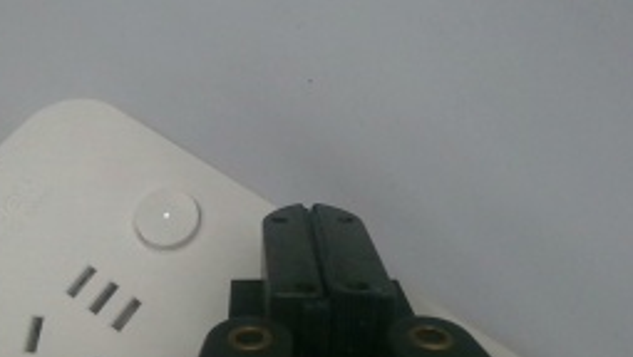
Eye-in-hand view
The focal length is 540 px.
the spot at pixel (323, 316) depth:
7.3 centimetres
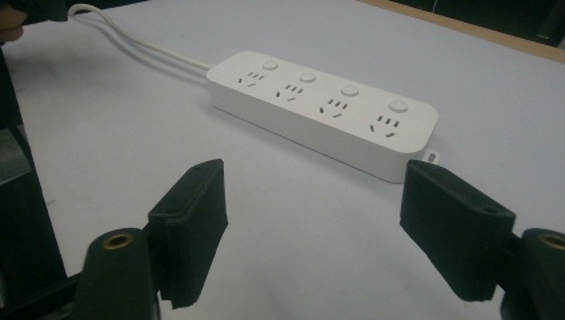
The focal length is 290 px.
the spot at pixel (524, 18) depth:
151.6 centimetres
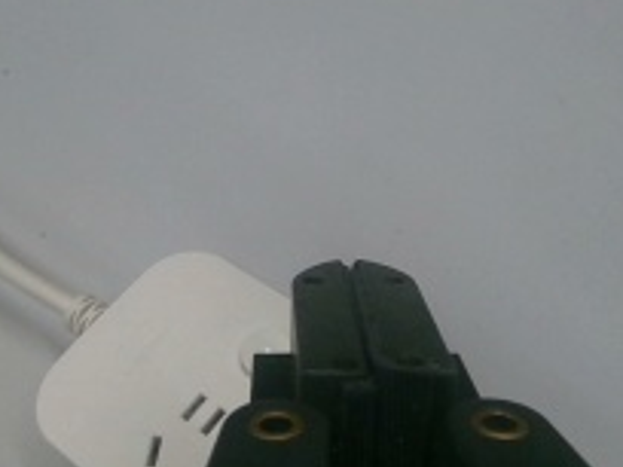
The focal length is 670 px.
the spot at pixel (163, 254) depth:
23.0 centimetres
